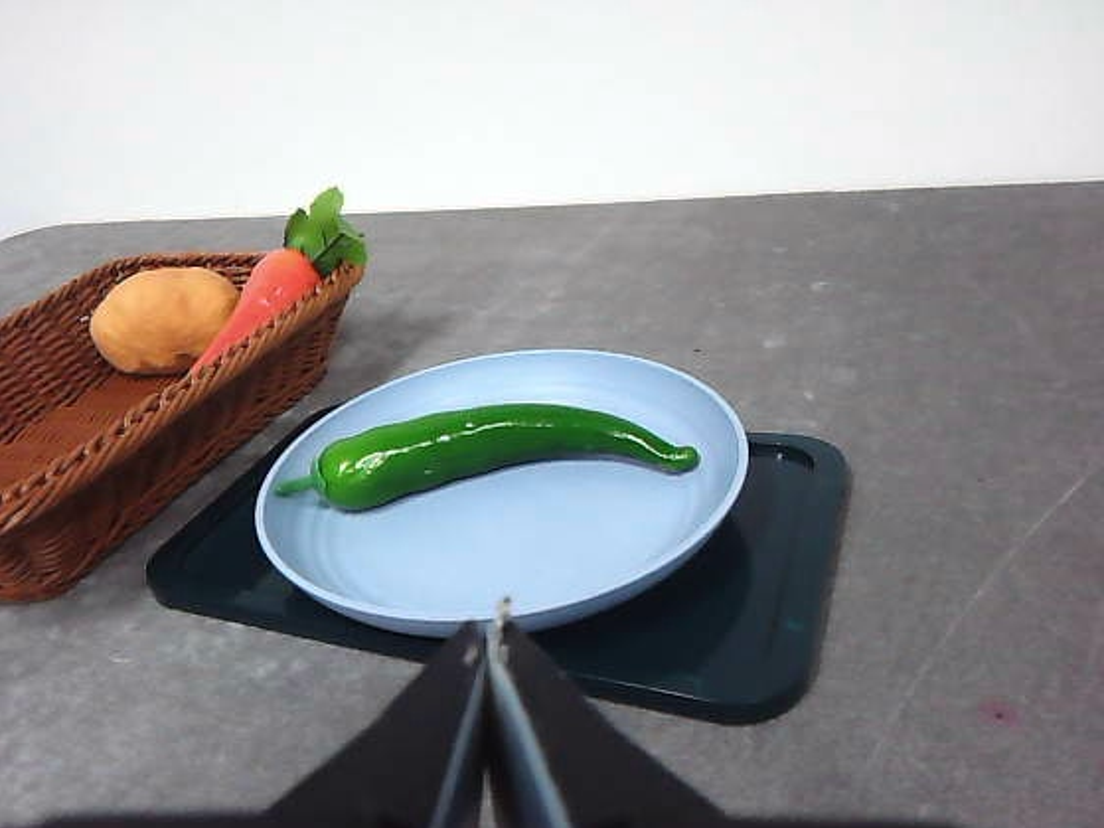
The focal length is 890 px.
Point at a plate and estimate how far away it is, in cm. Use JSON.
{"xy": [565, 538], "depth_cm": 35.1}
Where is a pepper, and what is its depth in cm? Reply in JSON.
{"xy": [368, 469], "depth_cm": 37.6}
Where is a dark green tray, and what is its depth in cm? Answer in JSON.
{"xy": [719, 643], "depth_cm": 29.5}
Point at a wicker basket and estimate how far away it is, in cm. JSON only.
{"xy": [0, 463], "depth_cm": 47.8}
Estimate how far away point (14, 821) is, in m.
0.28
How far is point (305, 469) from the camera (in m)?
0.39
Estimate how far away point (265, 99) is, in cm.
81.0
